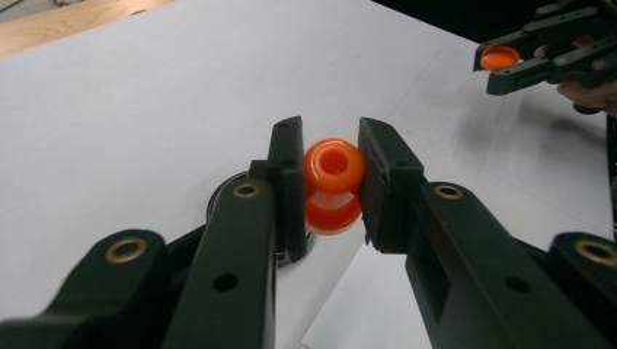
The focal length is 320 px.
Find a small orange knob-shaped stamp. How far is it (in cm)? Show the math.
Pixel: (332, 157)
Edge pixels: (334, 138), (334, 233)
Span in the image = 233 - 138 = 95 px
Physical span ≈ 3.1 cm
Distance = focal length × physical span / span in the image = 320 × 3.1 / 95 = 10.4 cm
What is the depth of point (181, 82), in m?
0.283
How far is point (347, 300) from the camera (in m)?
0.182
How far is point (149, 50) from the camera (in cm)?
30.5
